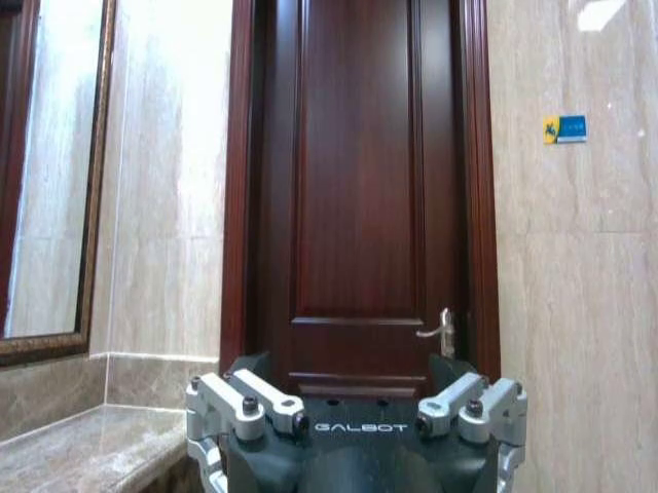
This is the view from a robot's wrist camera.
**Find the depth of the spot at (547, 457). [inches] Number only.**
35.7

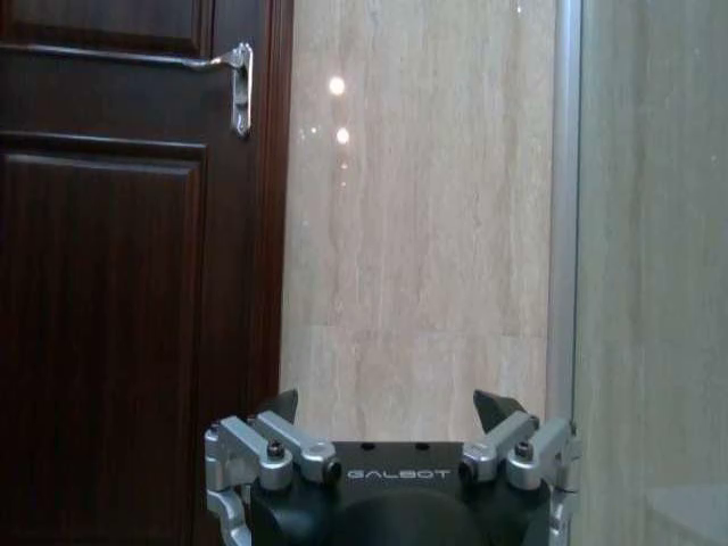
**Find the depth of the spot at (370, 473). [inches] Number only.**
5.2

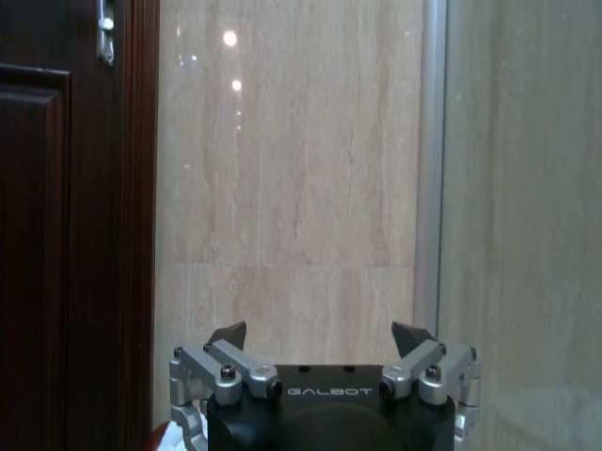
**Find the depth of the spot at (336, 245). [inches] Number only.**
23.7

